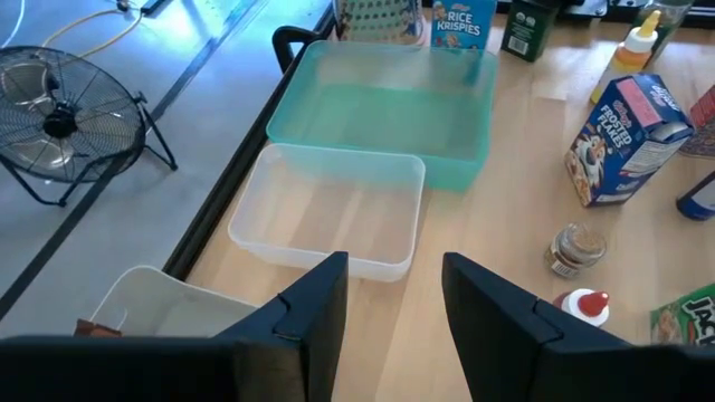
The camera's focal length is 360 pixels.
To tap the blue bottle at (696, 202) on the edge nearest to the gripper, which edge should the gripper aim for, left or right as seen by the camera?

left

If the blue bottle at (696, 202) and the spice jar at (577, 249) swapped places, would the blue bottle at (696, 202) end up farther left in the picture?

yes

